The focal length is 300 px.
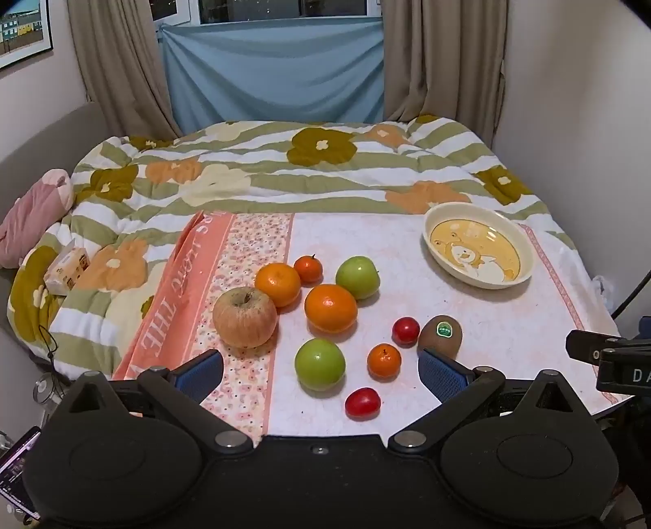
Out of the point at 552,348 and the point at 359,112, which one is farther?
the point at 359,112

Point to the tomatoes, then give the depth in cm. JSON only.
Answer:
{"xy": [363, 402], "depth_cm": 28.0}

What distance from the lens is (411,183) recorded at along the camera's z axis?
0.917m

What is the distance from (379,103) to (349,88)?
0.186m

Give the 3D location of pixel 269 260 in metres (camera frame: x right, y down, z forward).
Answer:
(-0.077, -0.035, 0.453)

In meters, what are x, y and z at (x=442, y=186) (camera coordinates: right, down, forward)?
(0.395, -0.314, 0.895)

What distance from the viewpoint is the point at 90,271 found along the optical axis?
0.674 m

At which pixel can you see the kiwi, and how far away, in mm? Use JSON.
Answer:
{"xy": [440, 335], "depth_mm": 312}

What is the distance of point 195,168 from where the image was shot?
100.2cm

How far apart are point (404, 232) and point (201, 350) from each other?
1.184ft

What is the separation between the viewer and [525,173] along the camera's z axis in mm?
1135

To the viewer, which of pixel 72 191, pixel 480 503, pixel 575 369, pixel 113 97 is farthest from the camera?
pixel 113 97

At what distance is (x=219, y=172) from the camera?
0.987m

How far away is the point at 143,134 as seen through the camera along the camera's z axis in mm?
1289

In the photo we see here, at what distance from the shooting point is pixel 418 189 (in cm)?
90.2

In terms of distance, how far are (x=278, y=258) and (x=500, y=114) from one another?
1505mm

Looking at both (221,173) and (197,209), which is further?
(221,173)

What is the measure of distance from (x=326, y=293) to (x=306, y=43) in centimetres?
146.7

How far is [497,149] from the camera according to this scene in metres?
1.324
